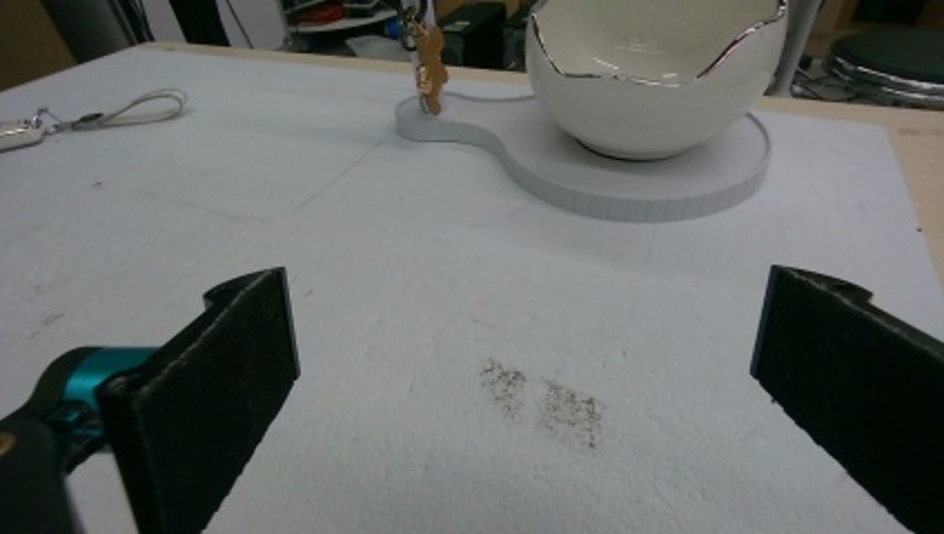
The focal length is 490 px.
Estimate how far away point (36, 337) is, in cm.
22.9
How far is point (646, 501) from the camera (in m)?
0.15
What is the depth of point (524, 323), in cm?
21.5
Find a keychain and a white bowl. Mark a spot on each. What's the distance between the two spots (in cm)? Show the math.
Keychain: pixel (25, 132), depth ≈ 39.3 cm
White bowl: pixel (706, 43), depth ≈ 30.7 cm
Offset across the image ≈ 51.5 cm
Depth offset = 39.3 - 30.7 = 8.6 cm
Distance = √(offset across the image² + depth offset²) = √(51.5² + 8.6²) = 52.2 cm
